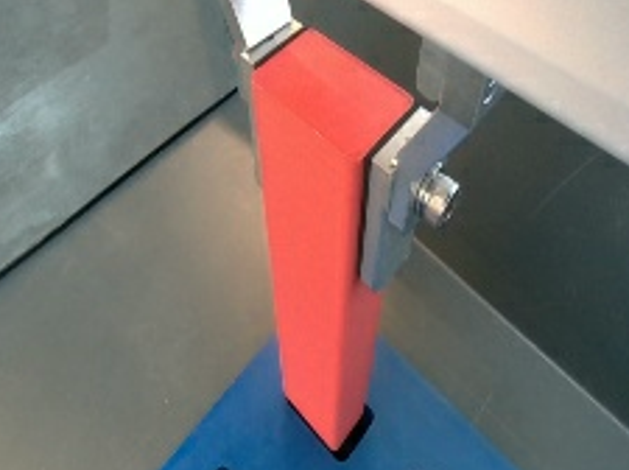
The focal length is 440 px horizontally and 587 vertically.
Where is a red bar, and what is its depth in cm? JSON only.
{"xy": [320, 110], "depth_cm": 11.2}
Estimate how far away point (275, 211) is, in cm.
14.3
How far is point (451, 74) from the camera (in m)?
0.10
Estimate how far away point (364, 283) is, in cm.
13.4
